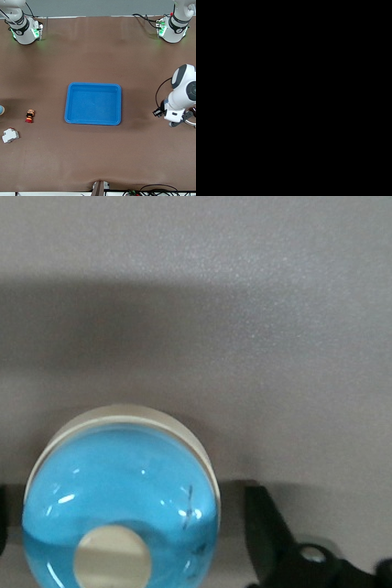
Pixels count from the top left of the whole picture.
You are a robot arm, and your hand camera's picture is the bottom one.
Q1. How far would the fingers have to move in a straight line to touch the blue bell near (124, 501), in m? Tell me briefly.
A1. The straight-line distance between the gripper tips and the blue bell near (124, 501) is 0.053 m.

